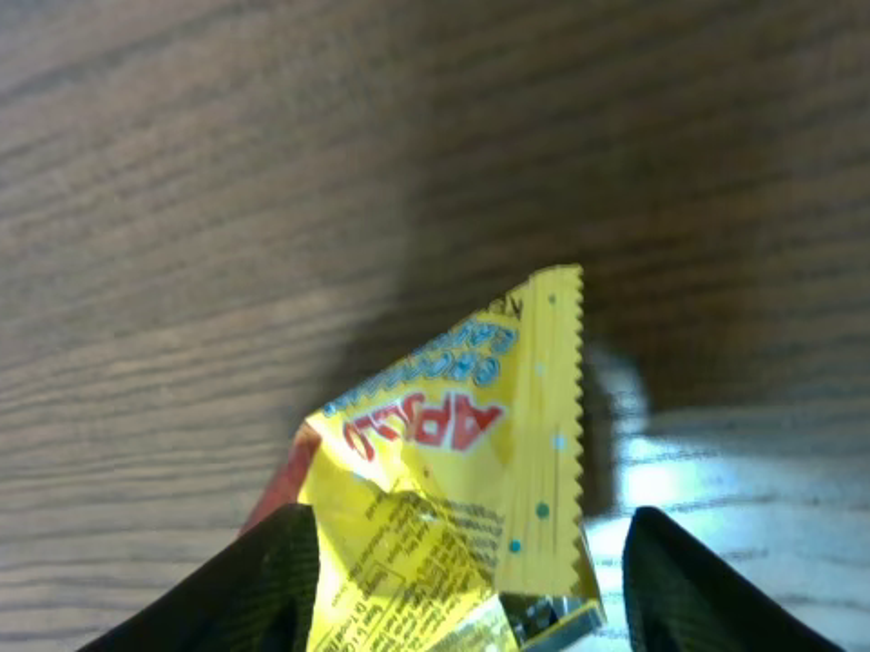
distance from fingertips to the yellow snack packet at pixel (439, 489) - 1.2 cm
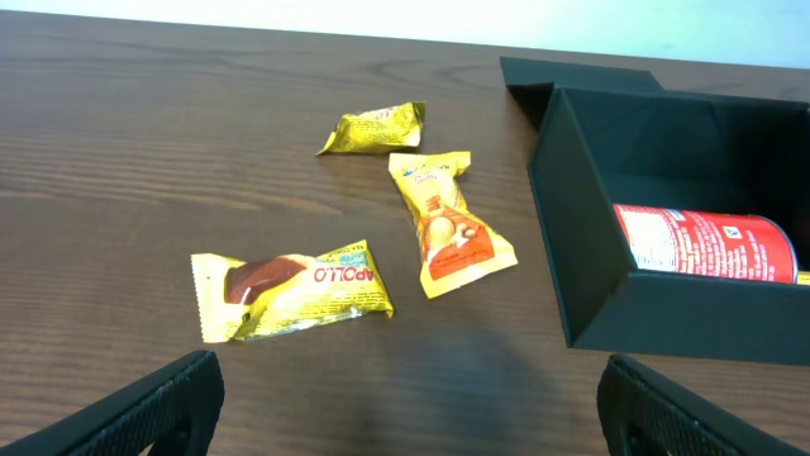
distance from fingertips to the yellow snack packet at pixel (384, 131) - 29.0 cm
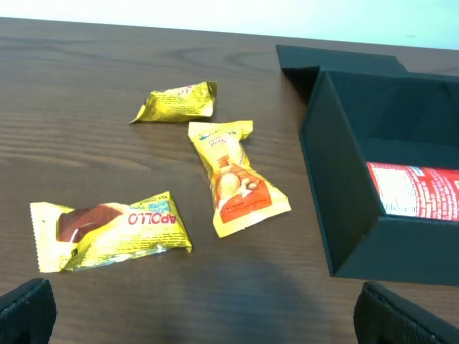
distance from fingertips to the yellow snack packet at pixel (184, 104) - 29.0 cm
